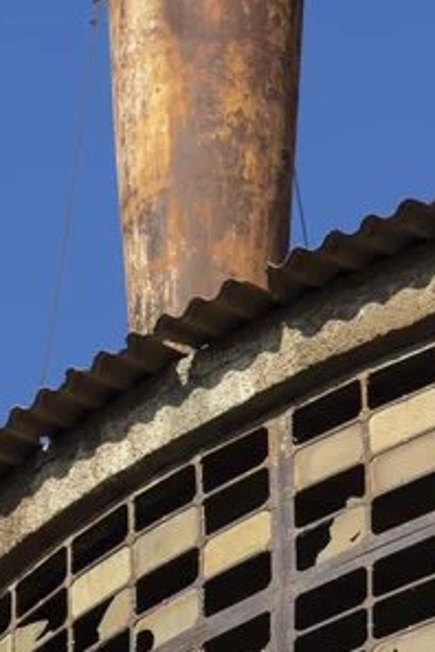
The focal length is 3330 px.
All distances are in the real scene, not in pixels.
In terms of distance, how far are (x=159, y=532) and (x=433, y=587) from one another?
136 cm

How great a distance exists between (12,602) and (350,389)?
1864 millimetres

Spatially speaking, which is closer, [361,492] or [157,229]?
[361,492]

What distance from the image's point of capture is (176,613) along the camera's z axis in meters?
13.2

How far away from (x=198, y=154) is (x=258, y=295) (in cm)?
335

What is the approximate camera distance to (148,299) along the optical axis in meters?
16.1

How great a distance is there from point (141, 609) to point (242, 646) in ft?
1.84

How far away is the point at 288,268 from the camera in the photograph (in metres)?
13.1

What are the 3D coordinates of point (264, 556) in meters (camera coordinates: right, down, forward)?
(0.19, 0.90, 13.03)

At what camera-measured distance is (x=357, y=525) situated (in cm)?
1287

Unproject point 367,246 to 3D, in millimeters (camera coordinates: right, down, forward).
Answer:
(585, -307, 12986)

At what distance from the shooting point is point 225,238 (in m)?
16.2

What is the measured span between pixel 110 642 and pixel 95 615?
167 mm

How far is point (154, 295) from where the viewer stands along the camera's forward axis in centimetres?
1606

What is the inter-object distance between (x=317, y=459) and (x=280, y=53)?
14.6 feet

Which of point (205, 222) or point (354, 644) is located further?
point (205, 222)

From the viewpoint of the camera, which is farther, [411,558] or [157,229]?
[157,229]

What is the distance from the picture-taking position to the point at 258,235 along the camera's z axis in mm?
16277

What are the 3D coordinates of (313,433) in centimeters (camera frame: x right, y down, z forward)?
(38, 43, 1322)

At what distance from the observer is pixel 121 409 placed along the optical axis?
13.7 metres

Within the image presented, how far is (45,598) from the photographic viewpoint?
45.3 ft
